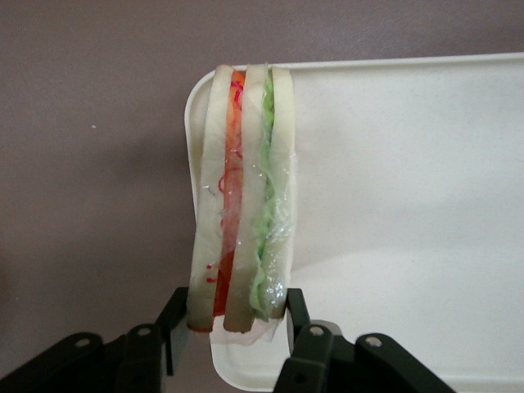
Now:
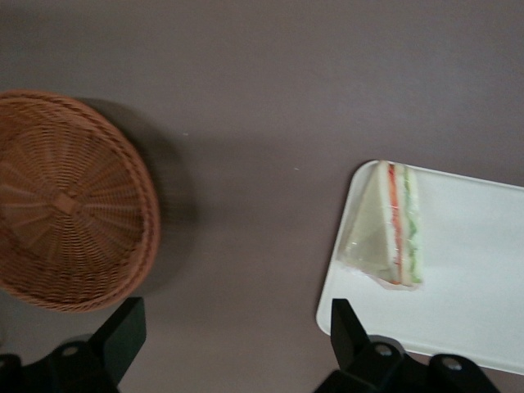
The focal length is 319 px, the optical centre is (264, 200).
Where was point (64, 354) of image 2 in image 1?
on the gripper
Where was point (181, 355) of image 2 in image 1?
out of view
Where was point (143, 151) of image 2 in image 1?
out of view
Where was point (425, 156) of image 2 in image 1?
[310, 46]
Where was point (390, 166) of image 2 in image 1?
[239, 75]
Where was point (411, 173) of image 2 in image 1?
[282, 77]
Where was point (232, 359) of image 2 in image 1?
out of view
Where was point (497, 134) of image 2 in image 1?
out of view
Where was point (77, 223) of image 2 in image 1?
out of view
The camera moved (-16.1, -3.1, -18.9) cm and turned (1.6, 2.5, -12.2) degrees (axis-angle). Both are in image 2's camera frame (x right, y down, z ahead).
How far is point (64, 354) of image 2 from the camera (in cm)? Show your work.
Same point in image 1: it moves with the camera, so can't triangulate
Depth ≈ 10.1 cm
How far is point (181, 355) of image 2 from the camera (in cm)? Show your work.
Same point in image 1: out of view, so can't triangulate
Depth ≈ 51.0 cm
